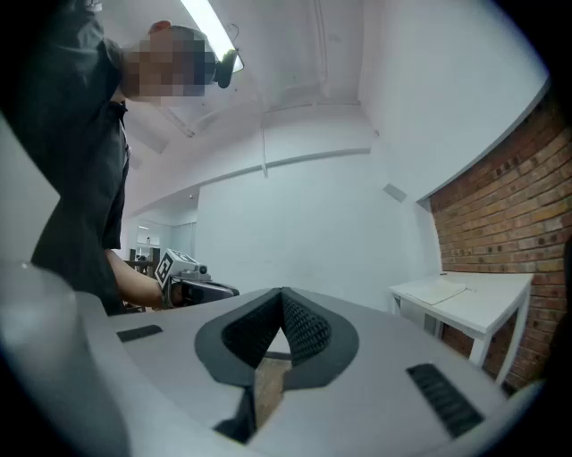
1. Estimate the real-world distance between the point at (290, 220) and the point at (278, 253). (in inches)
13.9 in
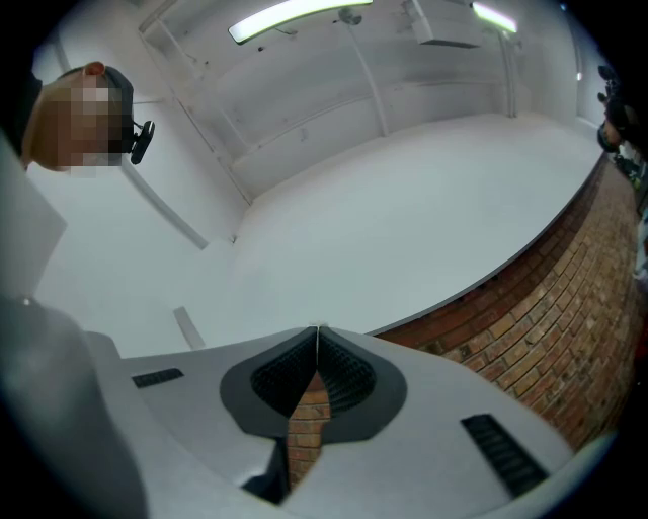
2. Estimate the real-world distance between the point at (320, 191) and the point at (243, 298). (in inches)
33.9 in
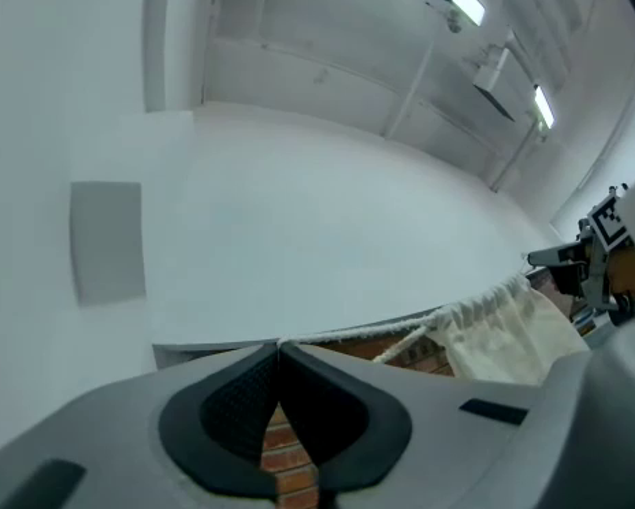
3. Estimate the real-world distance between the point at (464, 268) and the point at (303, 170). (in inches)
33.4 in
